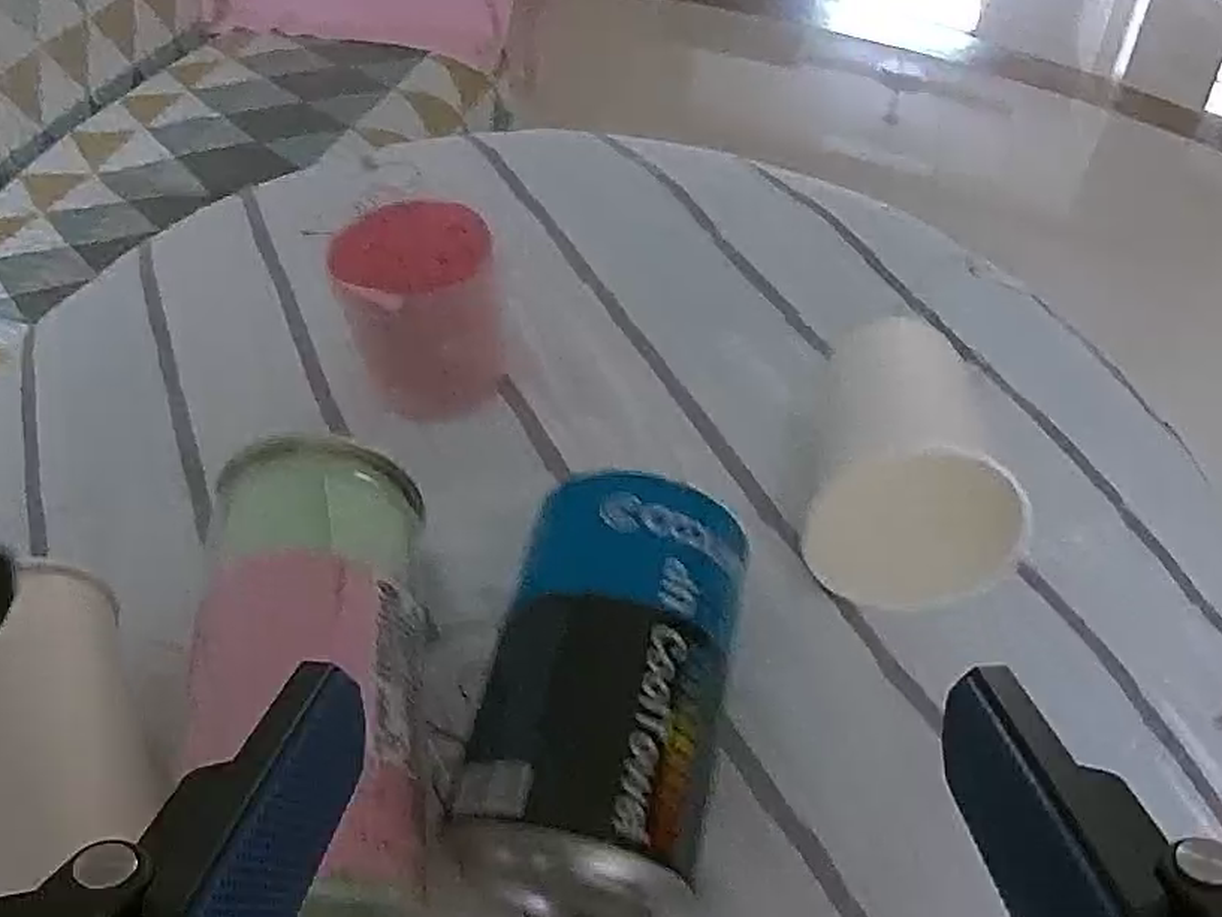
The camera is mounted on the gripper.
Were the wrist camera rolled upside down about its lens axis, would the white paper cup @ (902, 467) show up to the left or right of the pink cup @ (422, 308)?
Left
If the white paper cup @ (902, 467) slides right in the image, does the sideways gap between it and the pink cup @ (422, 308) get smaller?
No
